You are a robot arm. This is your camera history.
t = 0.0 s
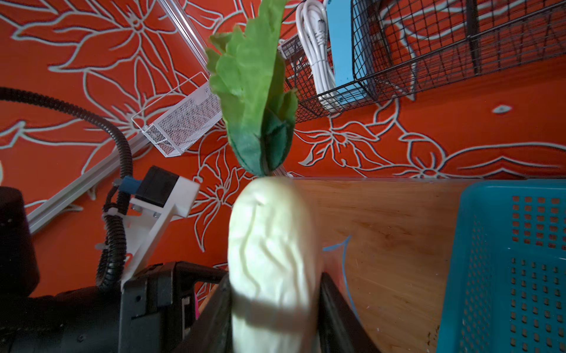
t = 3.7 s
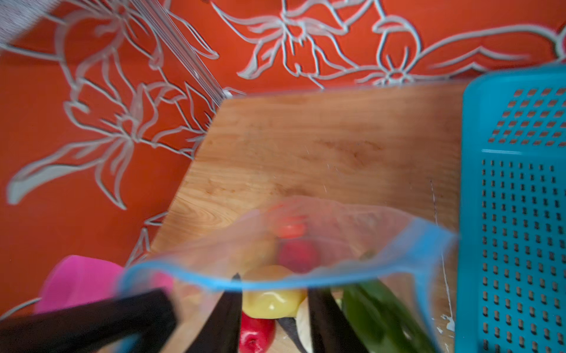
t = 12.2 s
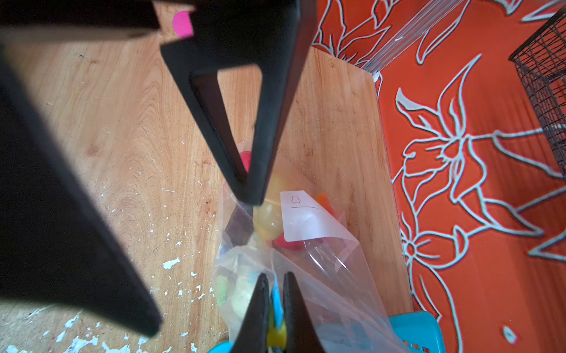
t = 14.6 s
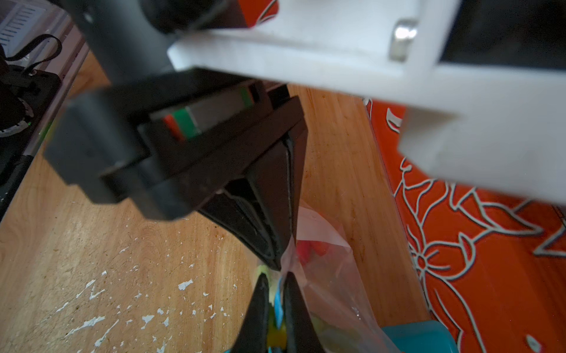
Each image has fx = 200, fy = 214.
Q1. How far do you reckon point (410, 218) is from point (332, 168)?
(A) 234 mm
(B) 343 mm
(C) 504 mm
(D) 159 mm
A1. (A) 234 mm

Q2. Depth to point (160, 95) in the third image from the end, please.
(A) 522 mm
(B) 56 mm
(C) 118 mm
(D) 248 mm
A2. (A) 522 mm

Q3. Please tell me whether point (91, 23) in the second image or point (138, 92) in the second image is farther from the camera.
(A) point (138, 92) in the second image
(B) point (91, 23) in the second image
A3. (A) point (138, 92) in the second image

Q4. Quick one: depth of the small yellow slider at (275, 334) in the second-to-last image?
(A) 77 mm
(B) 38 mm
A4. (A) 77 mm

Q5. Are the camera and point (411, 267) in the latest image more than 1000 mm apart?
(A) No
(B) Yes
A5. (A) No

